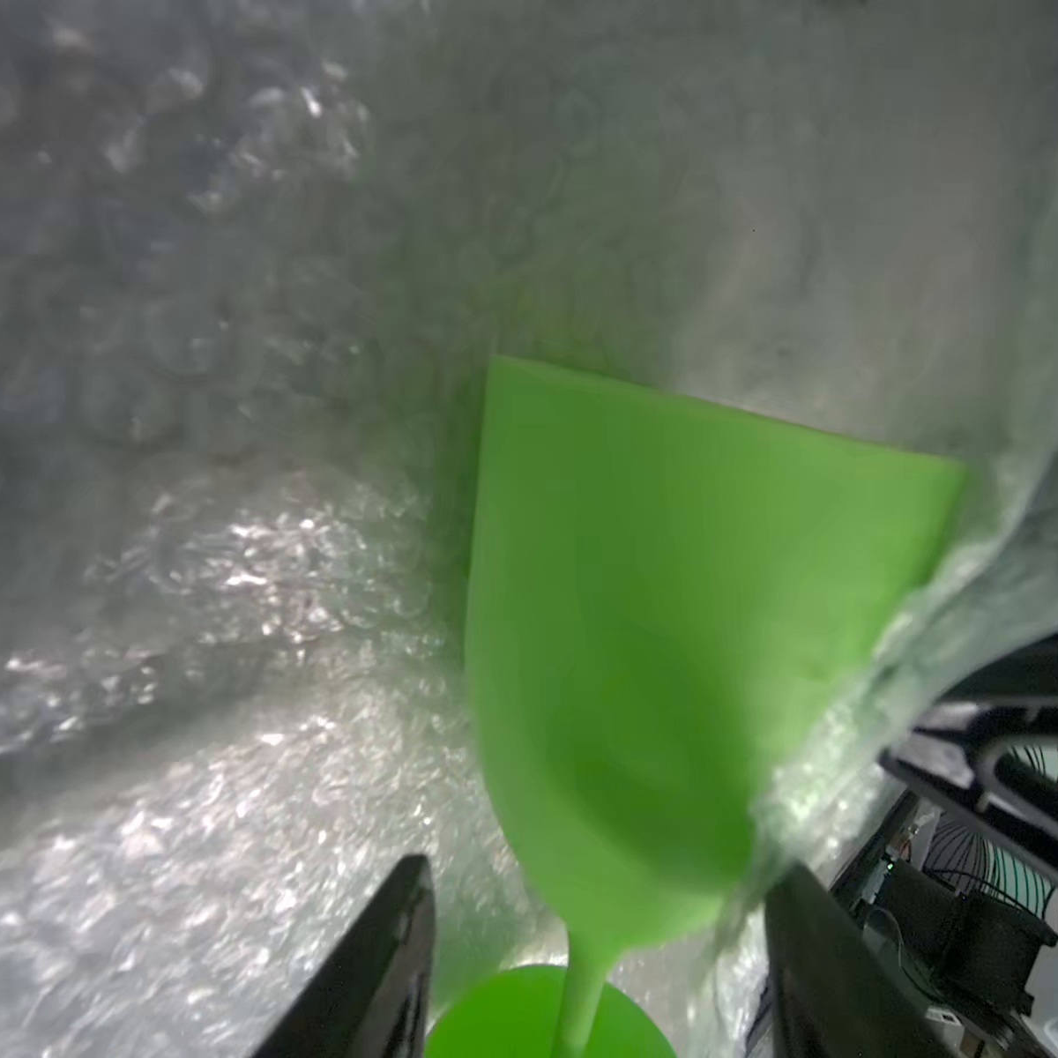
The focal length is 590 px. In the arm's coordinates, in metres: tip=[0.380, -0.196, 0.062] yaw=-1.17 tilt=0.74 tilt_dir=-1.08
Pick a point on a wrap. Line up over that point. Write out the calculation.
Wrap: at (123, 641)
Going straight down, the gripper lands at: (442, 710)
Error right in the image ≈ -0.047 m
Error up in the image ≈ 0.037 m
Image right, in the arm's axes = (cos(yaw), sin(yaw)) = (cos(-1.17), sin(-1.17)) = (0.390, -0.921)
Image up, in the arm's axes = (-sin(yaw), cos(yaw)) = (0.921, 0.390)
Move = error right × image right + error up × image up = -0.047 × (0.390, -0.921) + 0.037 × (0.921, 0.390) = (0.016, 0.058) m
New position = tip + move = (0.380, -0.196) + (0.016, 0.058) = (0.396, -0.138) m
Distance to move = √(0.016² + 0.058²) = 0.060 m
Lined up before moving (within 0.02 m)? 0.060 ≥ 0.02, so no
